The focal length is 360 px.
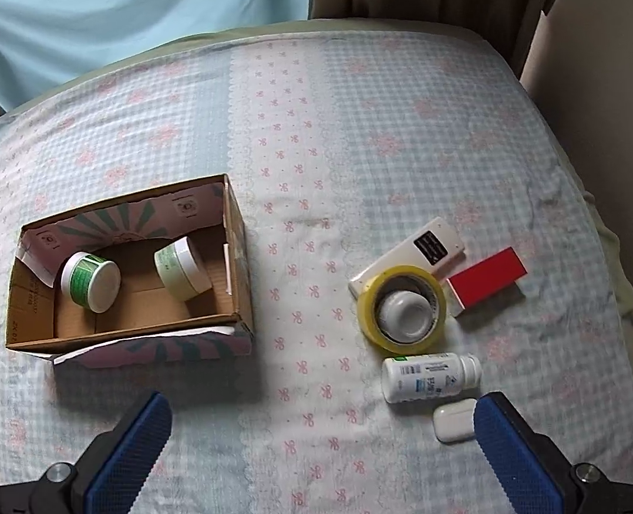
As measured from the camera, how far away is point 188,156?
0.535 metres

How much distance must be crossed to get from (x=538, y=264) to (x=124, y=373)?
0.537 m

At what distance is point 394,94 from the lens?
0.539 m

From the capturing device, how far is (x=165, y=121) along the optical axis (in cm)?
57.2

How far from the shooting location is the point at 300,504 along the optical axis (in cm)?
33.8

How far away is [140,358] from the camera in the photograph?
0.380 metres

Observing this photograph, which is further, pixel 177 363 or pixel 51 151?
pixel 51 151

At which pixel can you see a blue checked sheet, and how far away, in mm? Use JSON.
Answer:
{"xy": [319, 125], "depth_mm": 533}

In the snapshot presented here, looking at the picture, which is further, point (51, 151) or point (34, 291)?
point (51, 151)

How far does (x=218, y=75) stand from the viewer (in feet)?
2.018

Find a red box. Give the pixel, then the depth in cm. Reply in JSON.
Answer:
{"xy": [486, 281], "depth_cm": 38.3}

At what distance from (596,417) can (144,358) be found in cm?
54.0

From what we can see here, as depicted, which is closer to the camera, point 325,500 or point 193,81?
point 325,500

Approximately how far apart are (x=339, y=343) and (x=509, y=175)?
327 millimetres

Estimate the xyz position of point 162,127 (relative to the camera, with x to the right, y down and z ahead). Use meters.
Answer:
(-0.266, -0.229, 0.566)

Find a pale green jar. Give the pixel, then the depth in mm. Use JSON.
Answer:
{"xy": [179, 269], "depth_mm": 376}

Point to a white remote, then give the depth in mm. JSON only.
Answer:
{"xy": [428, 249], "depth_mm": 420}

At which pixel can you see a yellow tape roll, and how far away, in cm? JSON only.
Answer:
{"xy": [401, 313], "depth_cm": 37.4}

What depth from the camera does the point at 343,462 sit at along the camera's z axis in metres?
0.350

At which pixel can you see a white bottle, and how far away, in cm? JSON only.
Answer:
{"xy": [430, 376], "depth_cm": 35.0}

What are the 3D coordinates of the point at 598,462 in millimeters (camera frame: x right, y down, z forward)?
(325, 228, 270)

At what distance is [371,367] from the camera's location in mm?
387

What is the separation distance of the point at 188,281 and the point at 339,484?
280 mm
